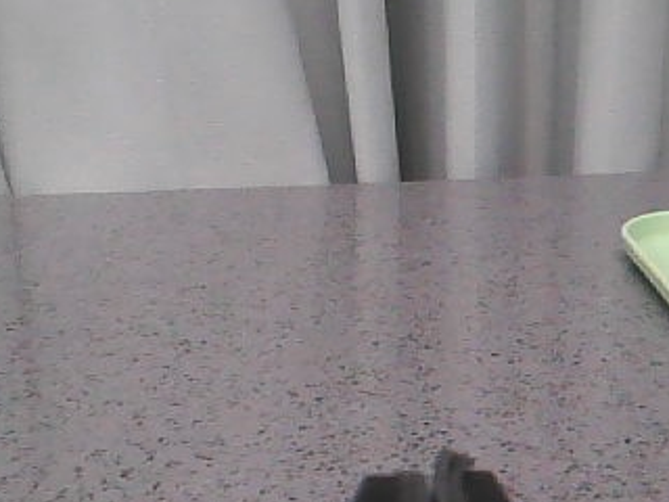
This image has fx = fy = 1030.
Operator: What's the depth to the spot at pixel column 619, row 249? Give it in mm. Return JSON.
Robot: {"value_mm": 497}
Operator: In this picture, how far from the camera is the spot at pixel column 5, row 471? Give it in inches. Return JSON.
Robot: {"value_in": 12.9}
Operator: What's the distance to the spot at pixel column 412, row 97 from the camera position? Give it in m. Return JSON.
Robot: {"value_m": 0.643}
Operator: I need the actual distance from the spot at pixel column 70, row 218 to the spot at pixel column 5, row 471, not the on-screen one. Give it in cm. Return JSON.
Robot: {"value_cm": 28.9}
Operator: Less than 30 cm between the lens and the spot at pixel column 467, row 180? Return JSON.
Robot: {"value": false}
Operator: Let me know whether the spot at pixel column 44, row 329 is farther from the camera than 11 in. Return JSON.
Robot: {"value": true}
